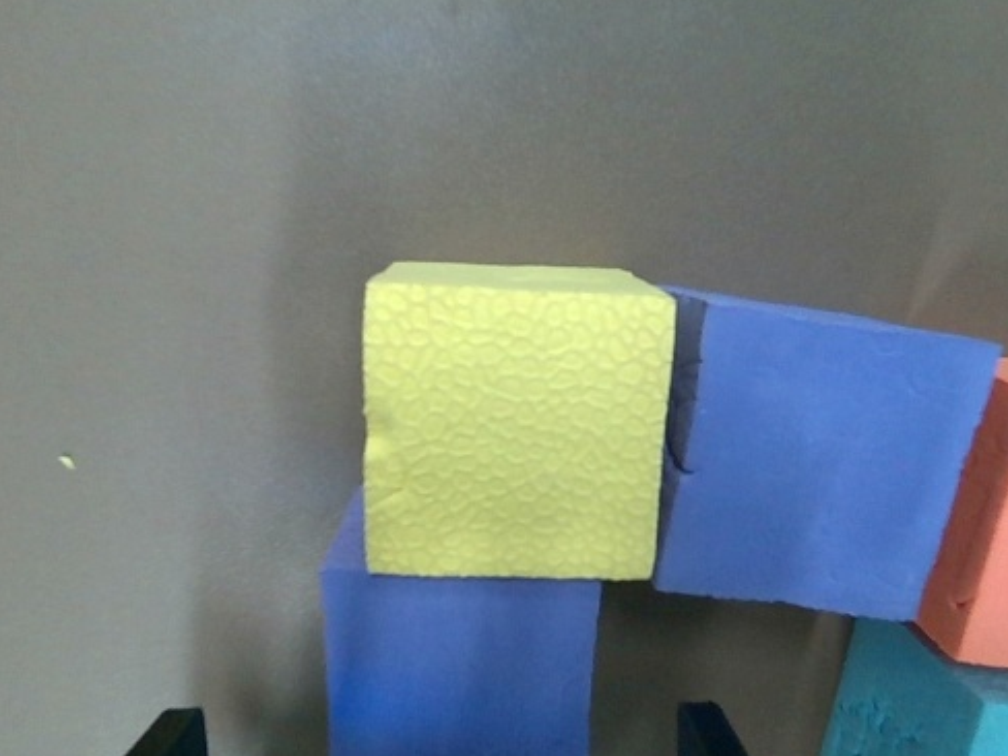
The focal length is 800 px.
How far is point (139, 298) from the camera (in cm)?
20.7
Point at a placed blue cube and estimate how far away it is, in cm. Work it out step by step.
Position in the image: (819, 428)
Edge pixels: (667, 439), (957, 484)
Apparent size = √((957 − 667)² + (484 − 439)²) = 293 px
Actual size ≈ 6.0 cm
Distance from the camera = focal length × actual size / apparent size = 800 × 6.0 / 293 = 16.4 cm
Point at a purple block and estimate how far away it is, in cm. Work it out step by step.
Position in the image: (457, 676)
Edge pixels: (327, 651), (593, 651)
Apparent size = 593 − 327 = 266 px
Actual size ≈ 5.7 cm
Distance from the camera = focal length × actual size / apparent size = 800 × 5.7 / 266 = 17.1 cm
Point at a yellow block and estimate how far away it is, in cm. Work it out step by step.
Position in the image: (517, 383)
Edge pixels: (368, 418), (663, 424)
Apparent size = √((663 − 368)² + (424 − 418)²) = 295 px
Actual size ≈ 5.6 cm
Distance from the camera = focal length × actual size / apparent size = 800 × 5.6 / 295 = 15.2 cm
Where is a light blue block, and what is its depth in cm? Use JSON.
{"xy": [942, 750], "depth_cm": 18.8}
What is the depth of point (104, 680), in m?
0.234
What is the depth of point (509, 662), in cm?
17.2
